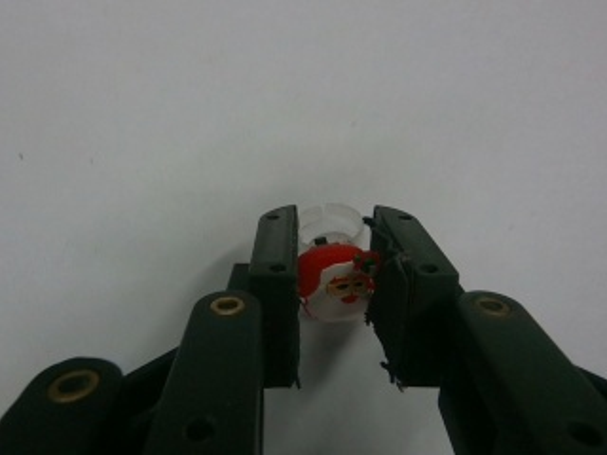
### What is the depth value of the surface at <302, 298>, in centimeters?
9.4 centimeters

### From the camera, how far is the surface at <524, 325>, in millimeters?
67 millimeters

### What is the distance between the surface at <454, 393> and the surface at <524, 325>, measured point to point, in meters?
0.017 meters

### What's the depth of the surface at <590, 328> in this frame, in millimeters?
119 millimeters

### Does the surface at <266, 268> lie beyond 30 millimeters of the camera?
yes

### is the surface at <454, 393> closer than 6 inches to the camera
yes

